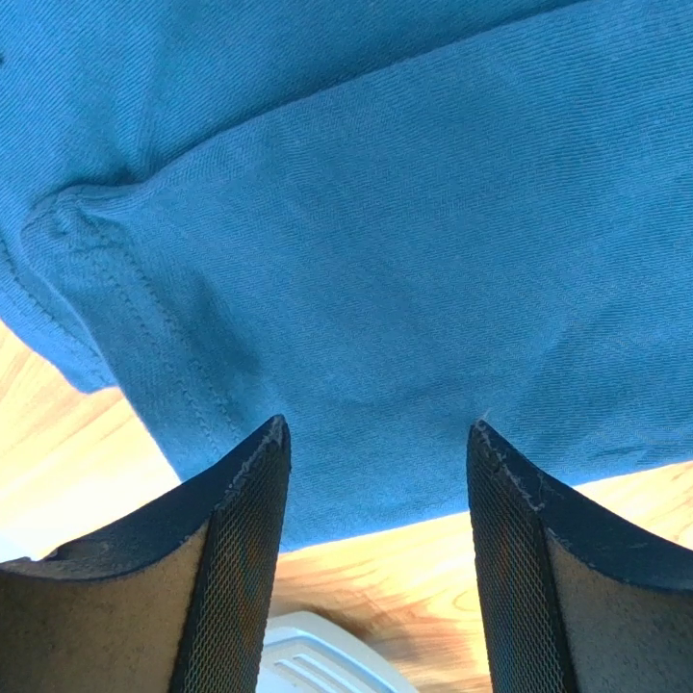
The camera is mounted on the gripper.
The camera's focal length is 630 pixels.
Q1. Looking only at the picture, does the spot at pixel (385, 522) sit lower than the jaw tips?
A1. Yes

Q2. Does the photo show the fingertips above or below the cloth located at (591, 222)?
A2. Below

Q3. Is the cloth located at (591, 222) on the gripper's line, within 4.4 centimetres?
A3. No

